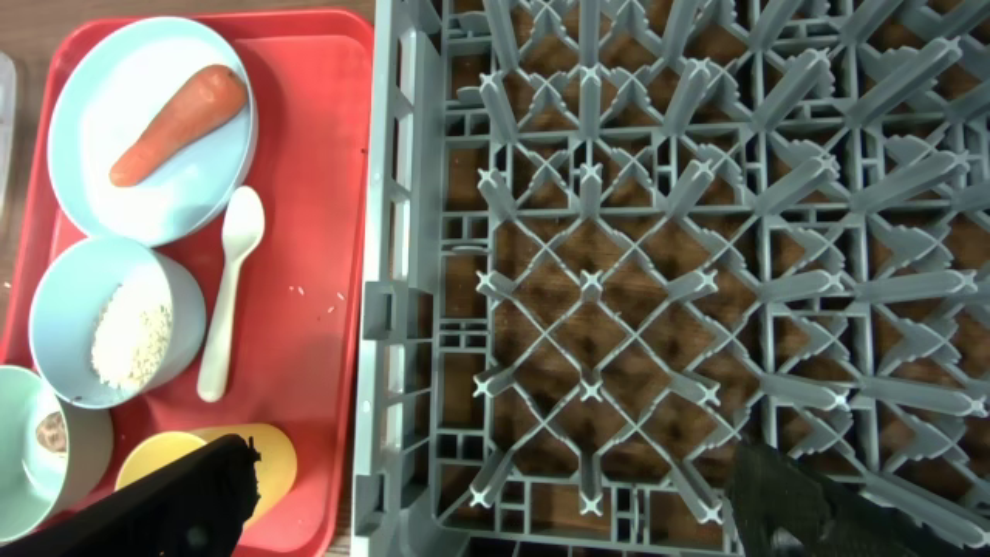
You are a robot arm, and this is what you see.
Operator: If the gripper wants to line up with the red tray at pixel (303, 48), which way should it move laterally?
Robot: left
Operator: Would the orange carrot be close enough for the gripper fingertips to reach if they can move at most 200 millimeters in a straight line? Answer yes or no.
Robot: no
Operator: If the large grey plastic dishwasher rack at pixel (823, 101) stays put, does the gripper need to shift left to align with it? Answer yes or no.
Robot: no
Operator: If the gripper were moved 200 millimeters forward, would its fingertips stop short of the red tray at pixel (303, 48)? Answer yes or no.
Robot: yes
